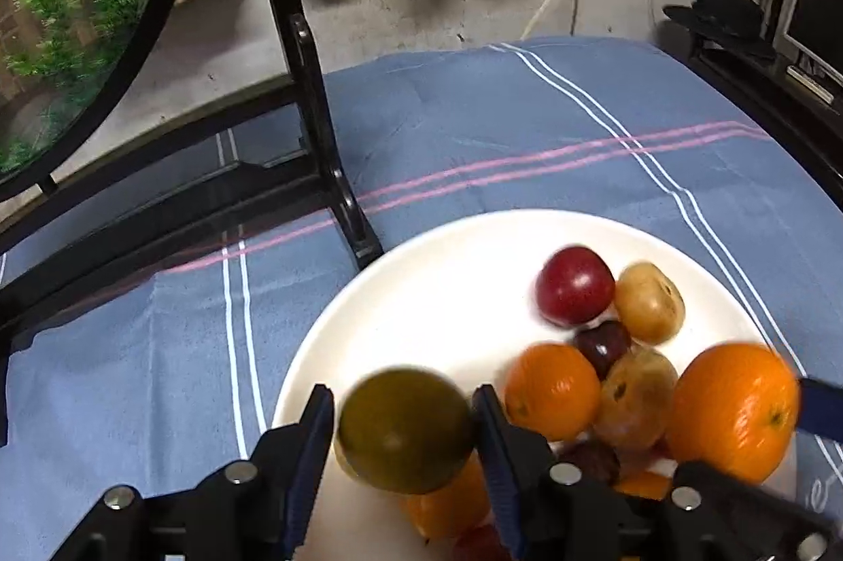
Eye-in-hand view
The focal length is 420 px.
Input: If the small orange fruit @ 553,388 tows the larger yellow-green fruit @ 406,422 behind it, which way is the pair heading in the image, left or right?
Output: Right.
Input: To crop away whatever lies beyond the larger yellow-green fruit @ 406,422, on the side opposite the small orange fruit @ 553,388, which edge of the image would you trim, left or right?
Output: Left.
